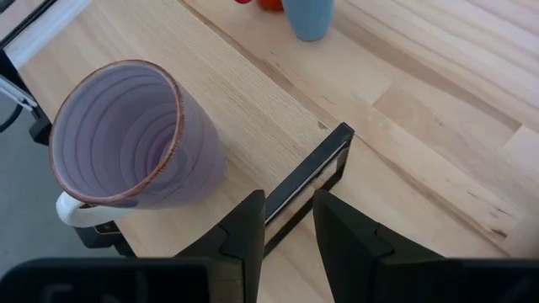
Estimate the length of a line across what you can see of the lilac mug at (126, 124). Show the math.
True size ≈ 9.1 cm
Edge pixels: (112, 63), (146, 208)
Apparent size = √((146 - 112)² + (208 - 63)²) = 149 px
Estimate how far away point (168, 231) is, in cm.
23.4
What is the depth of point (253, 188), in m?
0.230
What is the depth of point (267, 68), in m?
0.430
